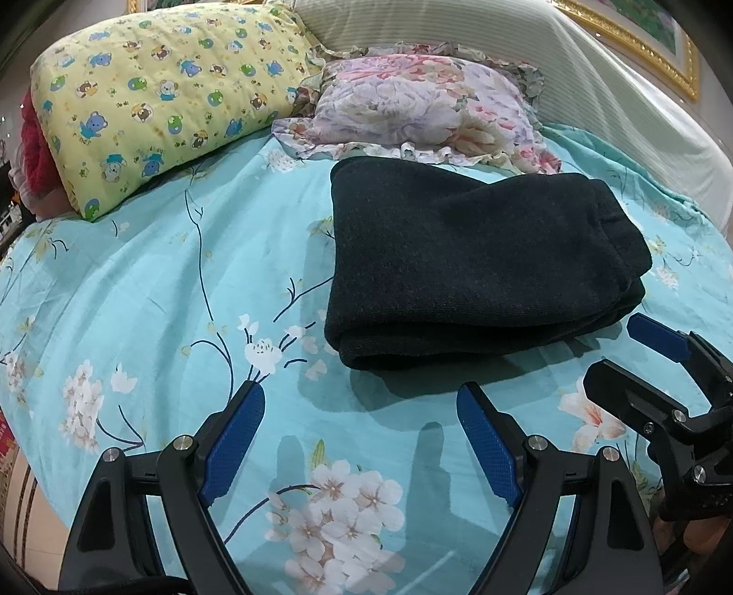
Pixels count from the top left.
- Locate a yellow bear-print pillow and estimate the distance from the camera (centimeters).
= (167, 98), 22 centimetres
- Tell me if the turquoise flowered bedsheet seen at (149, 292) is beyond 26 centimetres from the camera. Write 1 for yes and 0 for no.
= 0
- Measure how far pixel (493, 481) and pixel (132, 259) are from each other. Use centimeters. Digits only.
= 31
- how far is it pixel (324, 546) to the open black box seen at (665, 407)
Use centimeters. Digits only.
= not in the image
